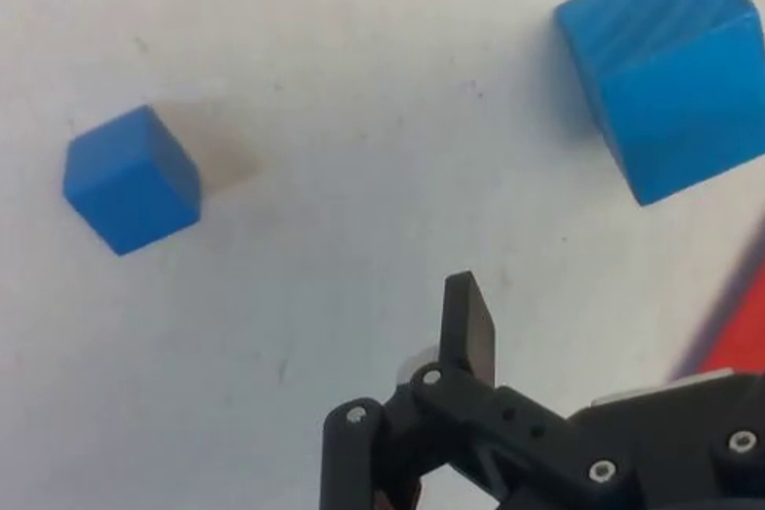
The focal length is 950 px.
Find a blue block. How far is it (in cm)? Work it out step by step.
Location: (131, 181)
Endpoints: (102, 126), (158, 237)
Size in the image = sqrt((158 - 102)^2 + (237 - 126)^2) = 124 px
Actual size ≈ 3.8 cm
Distance from the camera = focal length * actual size / size in the image = 950 * 3.8 / 124 = 29.1 cm
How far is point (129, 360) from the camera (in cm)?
37.6
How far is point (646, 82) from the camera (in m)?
0.274
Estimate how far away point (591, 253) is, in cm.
38.1
